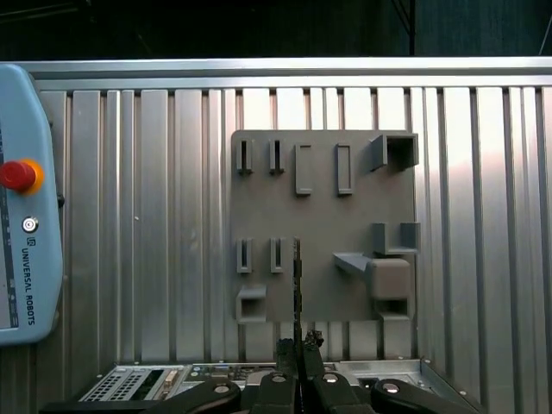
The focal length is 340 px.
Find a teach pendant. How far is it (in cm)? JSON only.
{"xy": [26, 216], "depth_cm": 34.7}
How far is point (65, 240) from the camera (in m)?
0.387
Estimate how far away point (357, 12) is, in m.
1.224
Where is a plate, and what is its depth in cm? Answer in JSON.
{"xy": [319, 216], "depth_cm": 38.5}
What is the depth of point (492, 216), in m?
0.394
